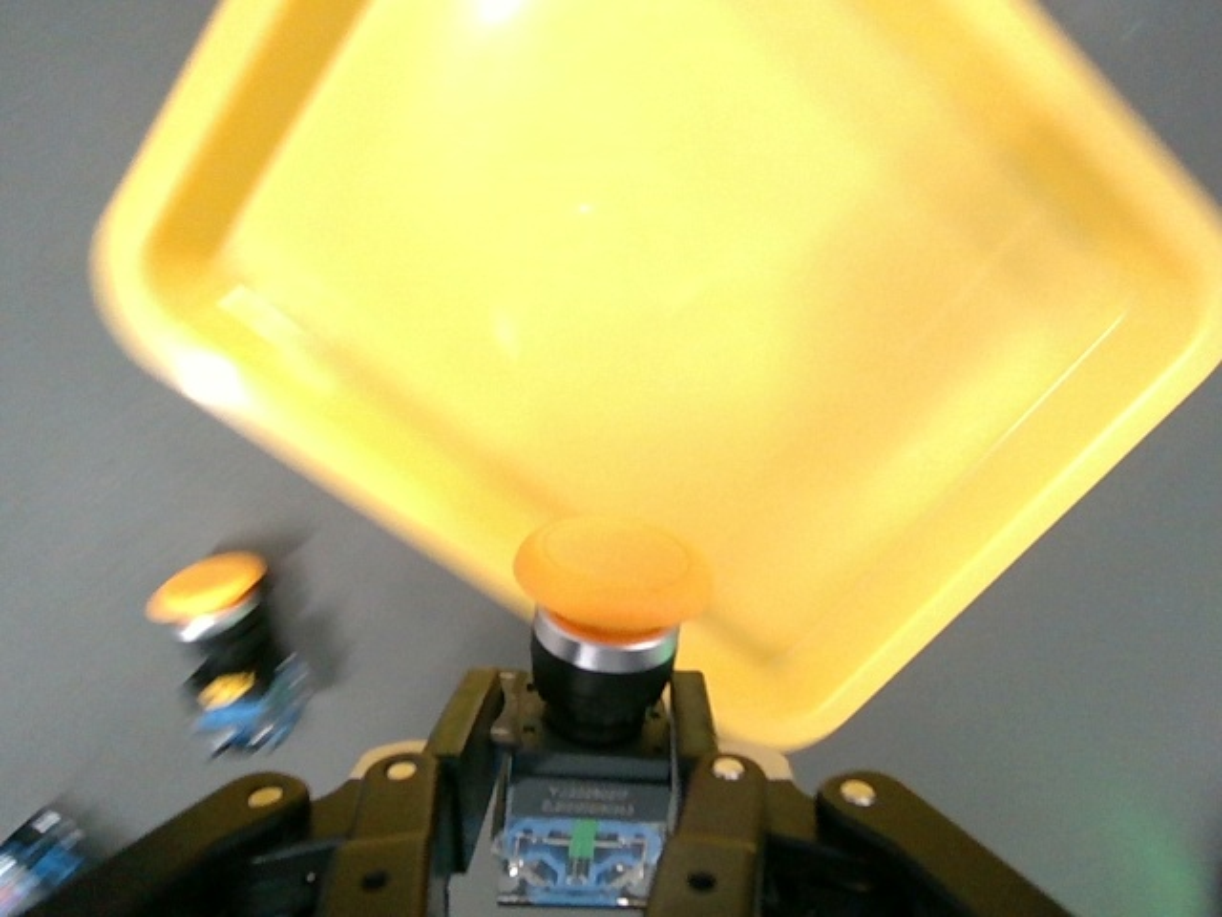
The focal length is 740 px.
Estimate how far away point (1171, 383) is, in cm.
27.0
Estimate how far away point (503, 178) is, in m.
0.265
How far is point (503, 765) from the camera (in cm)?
15.0
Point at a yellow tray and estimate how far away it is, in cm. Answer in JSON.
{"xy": [821, 287], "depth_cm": 28.1}
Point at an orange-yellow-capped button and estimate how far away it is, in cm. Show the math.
Location: (608, 574)
Endpoints: (516, 575), (709, 575)
Size in the image = 709 - 516 = 193 px
Physical size ~ 3.8 cm
Distance = focal length * physical size / size in the image = 740 * 3.8 / 193 = 14.6 cm
